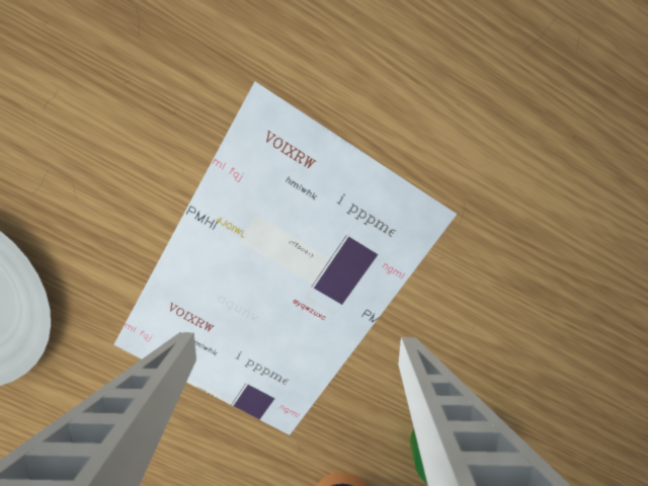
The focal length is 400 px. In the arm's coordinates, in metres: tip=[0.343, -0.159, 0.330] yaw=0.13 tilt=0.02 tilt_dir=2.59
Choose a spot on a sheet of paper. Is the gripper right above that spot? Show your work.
Sheet of paper: pixel (282, 261)
Spot straight below the gripper: (319, 197)
Gap right in the image ~ -0.034 m
Gap up in the image ~ -0.062 m
Image right, in the arm's axes = (cos(yaw), sin(yaw)) = (cos(0.13), sin(0.13)) = (0.992, 0.130)
Image up, in the arm's axes = (-sin(yaw), cos(yaw)) = (-0.130, 0.992)
Move = gap right * image right + gap up * image up = -0.034 * (0.992, 0.130) + (-0.062) * (-0.130, 0.992) = (-0.026, -0.066) m
Target = tip + move = (0.343, -0.159) + (-0.026, -0.066) = (0.317, -0.225) m
Length of the move = sqrt((-0.026)**2 + (-0.066)**2) = 0.071 m
Lined up (within 0.02 m)? 0.071 >= 0.02, so no
